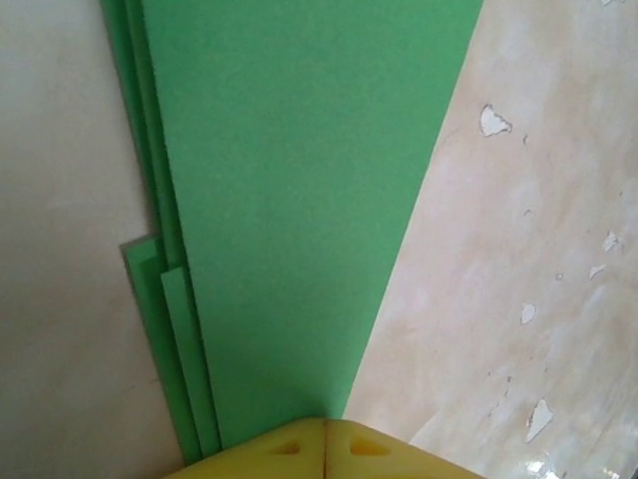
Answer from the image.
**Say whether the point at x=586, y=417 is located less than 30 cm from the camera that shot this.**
Yes

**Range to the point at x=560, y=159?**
The depth is 13.2 cm.

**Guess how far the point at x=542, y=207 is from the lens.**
13.1 cm.

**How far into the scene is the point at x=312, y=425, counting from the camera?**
That's 8.7 cm.

